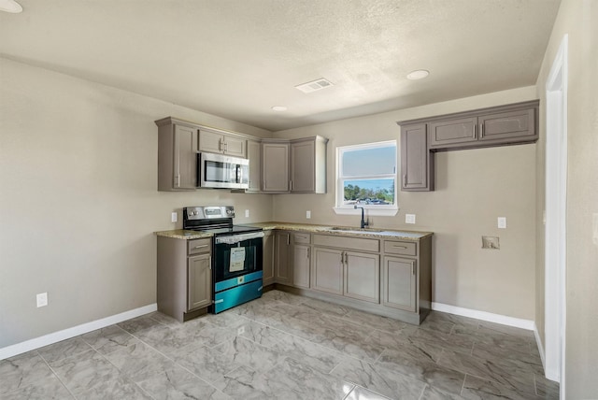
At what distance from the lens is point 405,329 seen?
316cm

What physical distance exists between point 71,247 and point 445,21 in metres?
3.77

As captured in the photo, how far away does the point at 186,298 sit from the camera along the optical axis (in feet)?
10.8

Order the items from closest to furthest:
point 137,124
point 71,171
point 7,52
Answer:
point 7,52 → point 71,171 → point 137,124

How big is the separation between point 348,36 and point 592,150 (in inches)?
66.0

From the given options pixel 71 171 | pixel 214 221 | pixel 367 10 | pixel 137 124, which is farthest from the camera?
pixel 214 221

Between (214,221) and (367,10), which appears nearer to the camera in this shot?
(367,10)

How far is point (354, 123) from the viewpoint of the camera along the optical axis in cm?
444

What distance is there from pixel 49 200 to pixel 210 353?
208 cm

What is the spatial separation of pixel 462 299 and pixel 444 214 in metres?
1.02

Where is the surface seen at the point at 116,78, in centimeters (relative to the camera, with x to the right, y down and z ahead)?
(-184, -122, 302)

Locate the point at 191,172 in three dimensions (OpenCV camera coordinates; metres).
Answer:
(-1.32, -0.34, 3.66)

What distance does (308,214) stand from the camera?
4.89 meters

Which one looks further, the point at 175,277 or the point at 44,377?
the point at 175,277

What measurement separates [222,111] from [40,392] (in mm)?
3399

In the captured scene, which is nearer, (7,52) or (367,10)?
(367,10)

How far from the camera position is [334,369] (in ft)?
7.87

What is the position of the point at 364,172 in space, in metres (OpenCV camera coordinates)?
(0.96, -0.40, 4.39)

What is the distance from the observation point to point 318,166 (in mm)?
4570

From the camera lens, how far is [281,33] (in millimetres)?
2207

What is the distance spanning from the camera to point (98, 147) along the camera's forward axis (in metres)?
3.16

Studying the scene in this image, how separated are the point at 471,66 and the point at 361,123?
178 cm

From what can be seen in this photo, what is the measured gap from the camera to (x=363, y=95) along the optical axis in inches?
138
